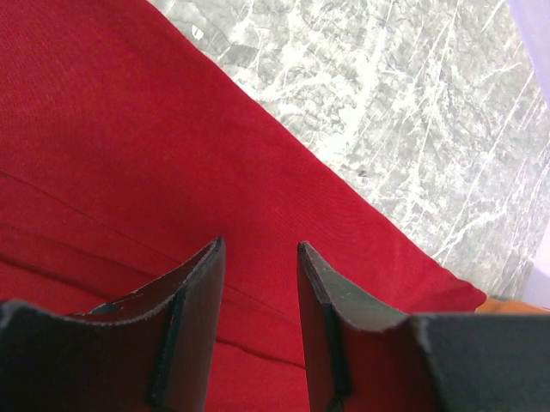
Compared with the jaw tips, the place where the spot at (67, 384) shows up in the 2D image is lower.
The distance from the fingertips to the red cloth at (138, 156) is 8.7 centimetres.
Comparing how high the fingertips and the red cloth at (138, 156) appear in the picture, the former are lower.
